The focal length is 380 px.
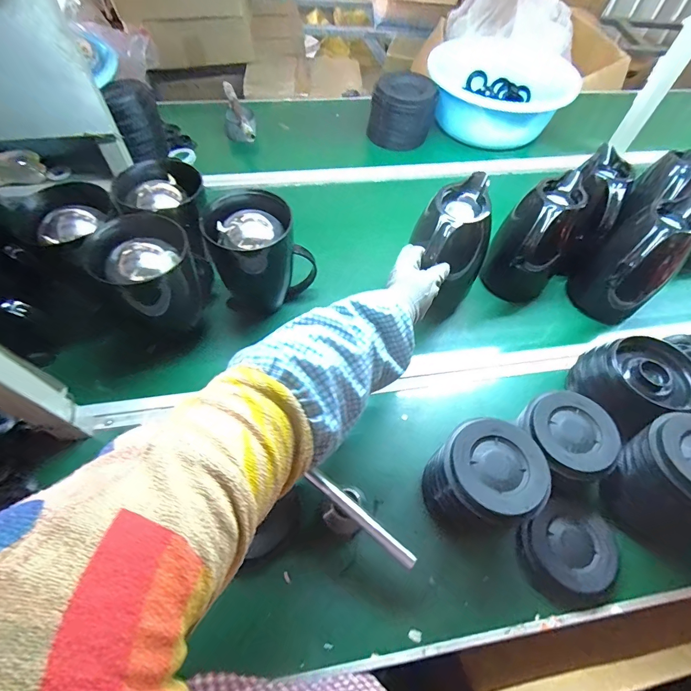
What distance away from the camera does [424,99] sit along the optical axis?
90.1cm

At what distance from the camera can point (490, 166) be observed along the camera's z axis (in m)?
0.954

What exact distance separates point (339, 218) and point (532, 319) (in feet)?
1.660

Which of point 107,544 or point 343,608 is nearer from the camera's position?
point 107,544

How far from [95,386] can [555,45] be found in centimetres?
183.7

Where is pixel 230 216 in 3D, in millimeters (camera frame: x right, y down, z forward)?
(-172, -193, 564)

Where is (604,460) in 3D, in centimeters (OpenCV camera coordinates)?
(33.0, 14.7, 48.0)

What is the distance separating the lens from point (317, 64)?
4.733ft

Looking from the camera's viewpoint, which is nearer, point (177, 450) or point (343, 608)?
point (177, 450)

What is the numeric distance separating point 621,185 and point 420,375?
0.448 m

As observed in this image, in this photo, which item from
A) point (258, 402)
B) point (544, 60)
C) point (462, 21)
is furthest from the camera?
point (462, 21)

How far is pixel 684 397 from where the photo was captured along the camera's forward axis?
1.734ft

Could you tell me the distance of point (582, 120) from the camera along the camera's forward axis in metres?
0.972

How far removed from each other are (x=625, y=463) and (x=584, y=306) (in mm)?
332

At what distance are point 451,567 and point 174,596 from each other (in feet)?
1.356

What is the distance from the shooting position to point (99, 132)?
2.420 feet

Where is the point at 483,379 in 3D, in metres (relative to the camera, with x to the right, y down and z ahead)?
(0.238, 0.059, 0.648)

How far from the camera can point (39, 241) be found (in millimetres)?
516

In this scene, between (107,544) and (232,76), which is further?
(232,76)

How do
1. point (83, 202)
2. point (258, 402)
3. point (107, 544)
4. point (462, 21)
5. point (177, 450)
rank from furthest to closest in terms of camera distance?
point (462, 21)
point (83, 202)
point (258, 402)
point (177, 450)
point (107, 544)

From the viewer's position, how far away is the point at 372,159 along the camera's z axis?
42.31 inches

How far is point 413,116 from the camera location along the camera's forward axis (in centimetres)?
93.7

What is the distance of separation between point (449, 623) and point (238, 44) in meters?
1.712
